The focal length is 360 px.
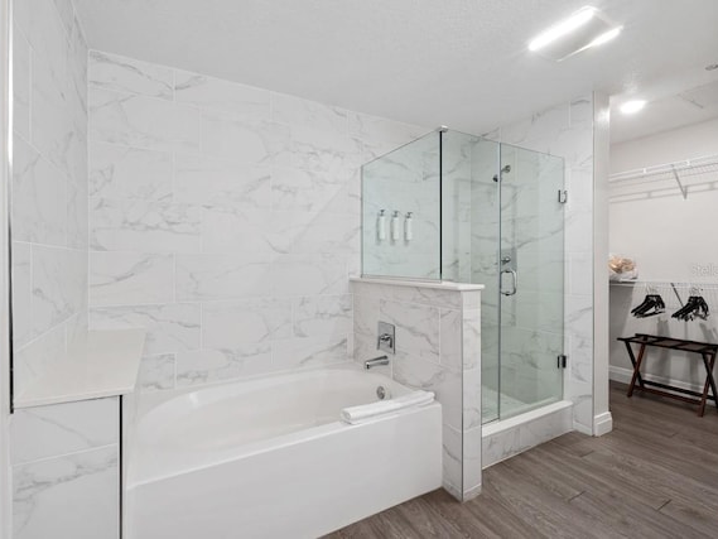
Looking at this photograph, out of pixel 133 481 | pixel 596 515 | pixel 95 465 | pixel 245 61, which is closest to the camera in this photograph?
pixel 95 465

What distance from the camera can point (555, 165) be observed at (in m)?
2.67

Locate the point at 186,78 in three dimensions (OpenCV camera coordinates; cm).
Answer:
(-105, -115, 215)

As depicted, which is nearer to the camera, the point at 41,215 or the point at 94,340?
the point at 41,215

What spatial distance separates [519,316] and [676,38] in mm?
1751

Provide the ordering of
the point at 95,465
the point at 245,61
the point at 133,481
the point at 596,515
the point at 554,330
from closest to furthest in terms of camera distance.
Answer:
the point at 95,465
the point at 133,481
the point at 596,515
the point at 245,61
the point at 554,330

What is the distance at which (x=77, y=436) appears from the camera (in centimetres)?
102

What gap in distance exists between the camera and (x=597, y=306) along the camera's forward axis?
100 inches

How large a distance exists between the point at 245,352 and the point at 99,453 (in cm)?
129

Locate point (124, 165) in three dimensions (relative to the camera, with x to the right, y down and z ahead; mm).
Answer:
(-1321, -581, 1993)

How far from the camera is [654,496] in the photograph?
183 cm

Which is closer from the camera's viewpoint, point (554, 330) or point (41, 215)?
point (41, 215)

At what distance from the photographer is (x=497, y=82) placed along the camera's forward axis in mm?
2376

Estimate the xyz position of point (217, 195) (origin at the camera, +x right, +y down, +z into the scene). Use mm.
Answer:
(-891, -468, 2246)

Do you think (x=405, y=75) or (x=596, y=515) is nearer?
(x=596, y=515)

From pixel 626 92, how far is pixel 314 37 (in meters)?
2.17

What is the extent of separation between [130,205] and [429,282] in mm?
1757

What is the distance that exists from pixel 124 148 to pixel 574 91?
9.46 ft

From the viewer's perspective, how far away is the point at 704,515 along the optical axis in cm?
169

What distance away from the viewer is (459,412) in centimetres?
185

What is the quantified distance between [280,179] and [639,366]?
133 inches

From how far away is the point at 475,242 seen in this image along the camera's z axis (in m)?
2.52

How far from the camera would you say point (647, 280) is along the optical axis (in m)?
3.40
